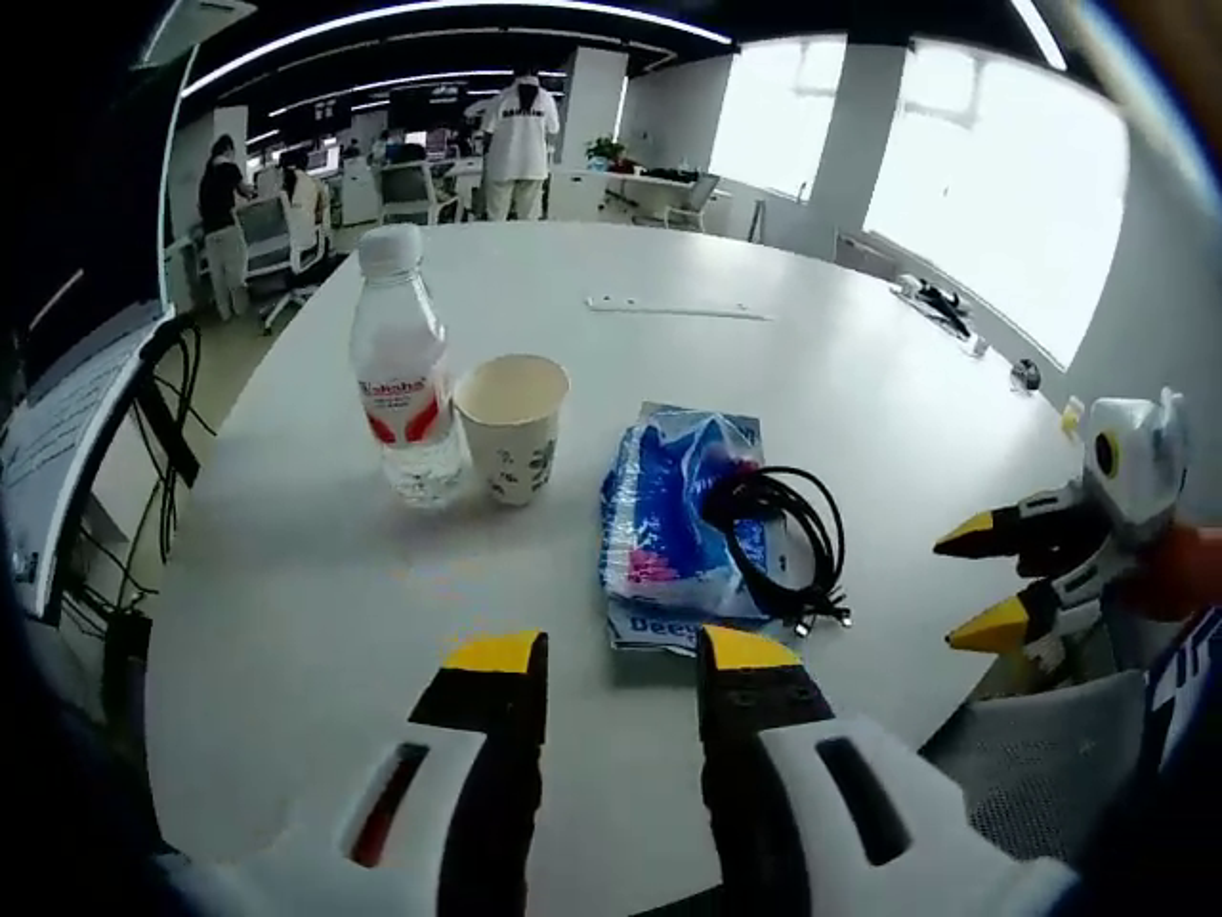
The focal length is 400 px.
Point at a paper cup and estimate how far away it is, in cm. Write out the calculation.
Position in the image: (506, 402)
Endpoints: (490, 491), (518, 356)
Size in the image = √((518 − 490)² + (491 − 356)²) = 138 px
True size ≈ 8.9 cm
Depth = focal length × true size ÷ size in the image = 400 × 8.9 ÷ 138 = 25.8 cm
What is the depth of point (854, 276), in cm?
117.0
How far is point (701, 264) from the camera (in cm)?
77.5
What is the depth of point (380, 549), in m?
0.220
